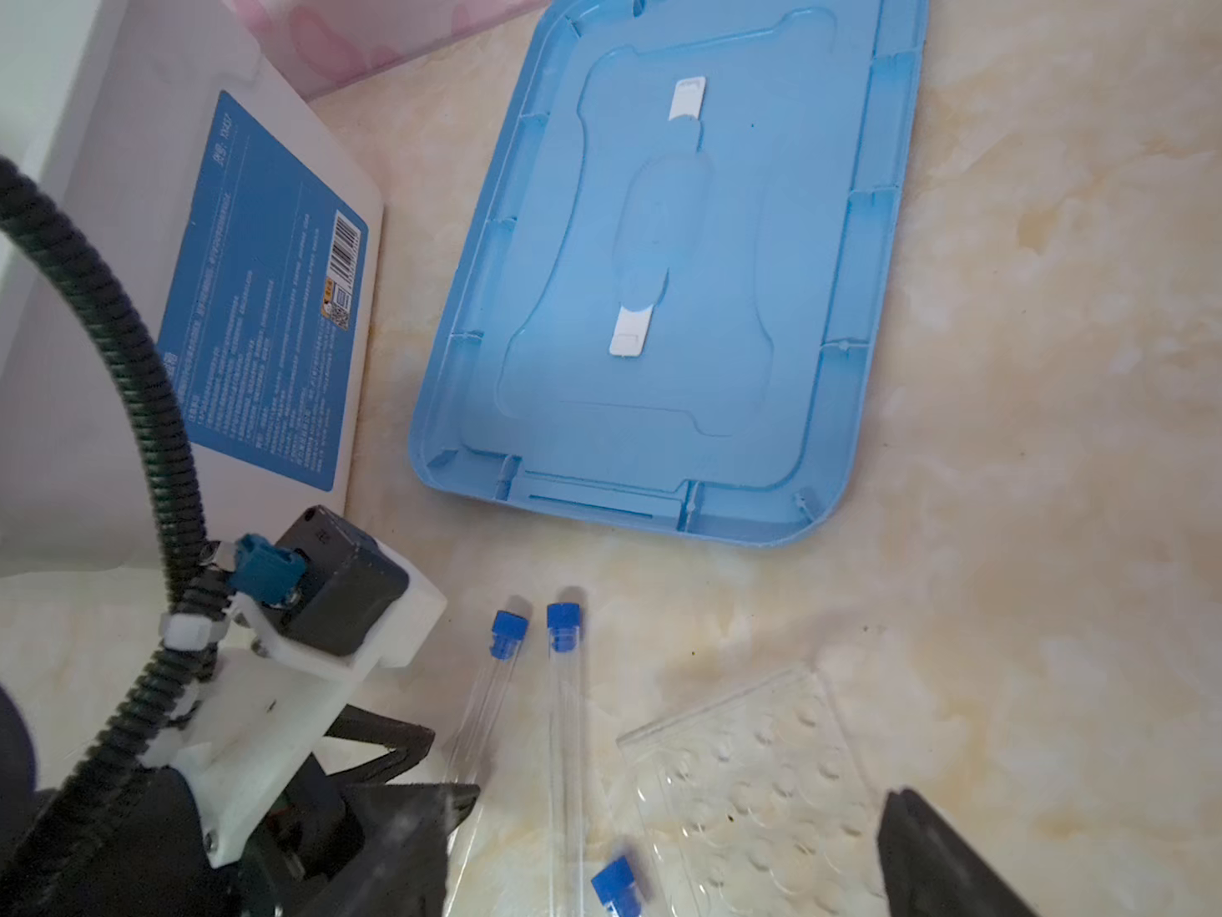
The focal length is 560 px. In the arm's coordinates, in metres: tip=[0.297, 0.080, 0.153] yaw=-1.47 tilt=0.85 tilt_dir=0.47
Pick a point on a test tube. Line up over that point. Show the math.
Test tube: pixel (568, 826)
Going straight down, the gripper lands at: (793, 751)
Gap right in the picture ~ -0.101 m
Gap up in the picture ~ -0.031 m
Picture right, in the arm's axes = (cos(yaw), sin(yaw)) = (cos(-1.47), sin(-1.47)) = (0.101, -0.995)
Picture up, in the arm's axes = (-sin(yaw), cos(yaw)) = (0.995, 0.101)
Move = gap right * picture right + gap up * picture up = -0.101 * (0.101, -0.995) + (-0.031) * (0.995, 0.101) = (-0.041, 0.097) m
New position = tip + move = (0.297, 0.080) + (-0.041, 0.097) = (0.256, 0.177) m
Length of the move = sqrt((-0.041)**2 + 0.097**2) = 0.105 m
Lined up before moving (within 0.02 m)? 0.105 >= 0.02, so no
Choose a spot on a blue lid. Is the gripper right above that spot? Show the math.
Blue lid: pixel (684, 210)
Going straight down, the gripper lands at: (793, 751)
Gap right in the picture ~ -0.037 m
Gap up in the picture ~ 0.252 m
Picture right, in the arm's axes = (cos(yaw), sin(yaw)) = (cos(-1.47), sin(-1.47)) = (0.101, -0.995)
Picture up, in the arm's axes = (-sin(yaw), cos(yaw)) = (0.995, 0.101)
Move = gap right * picture right + gap up * picture up = -0.037 * (0.101, -0.995) + 0.252 * (0.995, 0.101) = (0.247, 0.062) m
New position = tip + move = (0.297, 0.080) + (0.247, 0.062) = (0.544, 0.142) m
Length of the move = sqrt(0.247**2 + 0.062**2) = 0.255 m
Lined up (within 0.02 m)? 0.255 >= 0.02, so no
